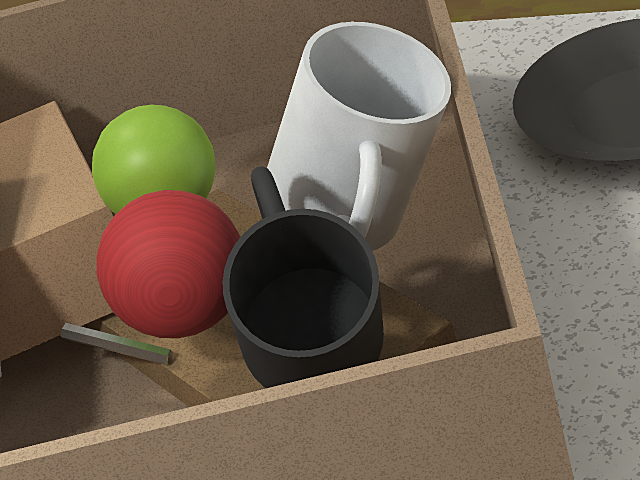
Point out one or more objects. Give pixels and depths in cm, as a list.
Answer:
- mug (351, 143): 89.8 cm

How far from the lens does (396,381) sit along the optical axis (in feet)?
2.534

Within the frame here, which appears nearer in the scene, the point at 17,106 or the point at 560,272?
the point at 560,272

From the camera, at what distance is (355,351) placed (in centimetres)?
85.7

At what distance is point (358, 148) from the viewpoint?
89.9 centimetres

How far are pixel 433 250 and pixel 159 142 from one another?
17.3 centimetres

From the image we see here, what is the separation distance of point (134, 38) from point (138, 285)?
0.915 ft

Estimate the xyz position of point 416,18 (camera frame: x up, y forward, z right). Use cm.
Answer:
(13.2, 112.3, 5.8)

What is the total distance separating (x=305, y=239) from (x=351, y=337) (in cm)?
7.1

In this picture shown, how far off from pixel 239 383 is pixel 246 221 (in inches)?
5.32

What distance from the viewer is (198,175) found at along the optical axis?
94.6 centimetres

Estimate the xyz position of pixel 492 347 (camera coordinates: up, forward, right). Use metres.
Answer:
(-0.044, 0.766, 0.070)

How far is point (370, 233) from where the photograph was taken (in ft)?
3.095

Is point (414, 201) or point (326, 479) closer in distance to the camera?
point (326, 479)

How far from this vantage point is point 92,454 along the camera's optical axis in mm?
781

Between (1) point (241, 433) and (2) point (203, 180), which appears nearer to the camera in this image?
(1) point (241, 433)

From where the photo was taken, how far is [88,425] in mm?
973

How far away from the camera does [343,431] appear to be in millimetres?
786
